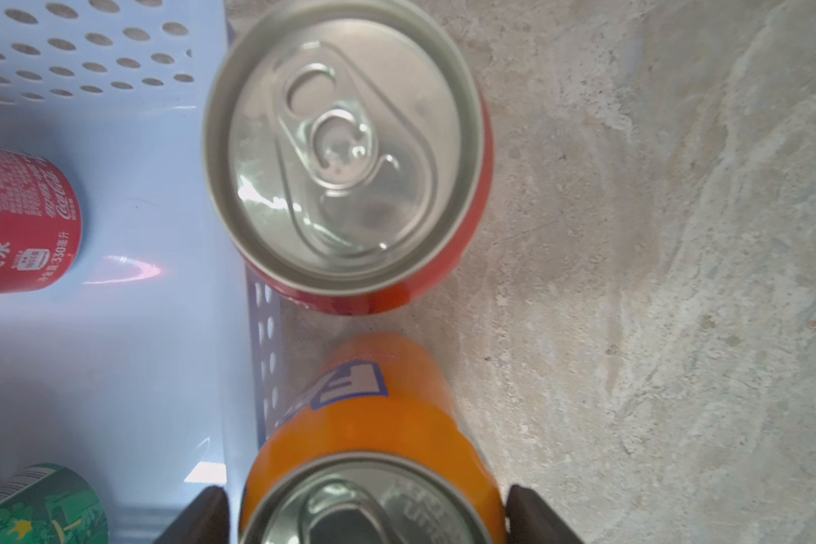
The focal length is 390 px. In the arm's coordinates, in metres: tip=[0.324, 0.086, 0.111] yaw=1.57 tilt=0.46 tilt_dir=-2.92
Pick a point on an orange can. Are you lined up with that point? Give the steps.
Orange can: at (368, 426)
Where the gripper would land: (368, 504)
Error right in the image ≈ 0.002 m
Error up in the image ≈ 0.023 m
Image right, in the arm's axes = (cos(yaw), sin(yaw)) = (cos(1.57), sin(1.57)) = (0.001, 1.000)
Image up, in the arm's axes = (-sin(yaw), cos(yaw)) = (-1.000, 0.001)
Move = error right · image right + error up · image up = 0.002 · (0.001, 1.000) + 0.023 · (-1.000, 0.001) = (-0.023, 0.002) m
New position = tip + move = (0.324, 0.086) + (-0.023, 0.002) = (0.301, 0.088) m
Length of the move = √((-0.023)² + 0.002²) = 0.023 m
Lined up (within 0.02 m)? 0.023 ≥ 0.02, so no
